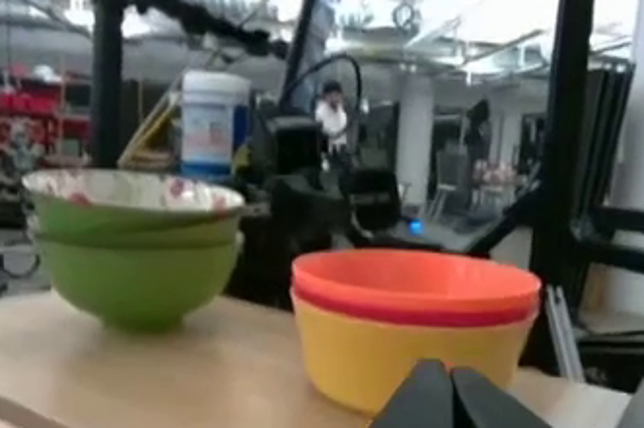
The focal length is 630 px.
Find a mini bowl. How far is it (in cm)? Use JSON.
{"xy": [141, 286], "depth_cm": 34.3}
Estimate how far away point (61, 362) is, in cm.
32.2
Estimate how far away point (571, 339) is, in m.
0.700
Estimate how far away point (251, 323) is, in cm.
41.5
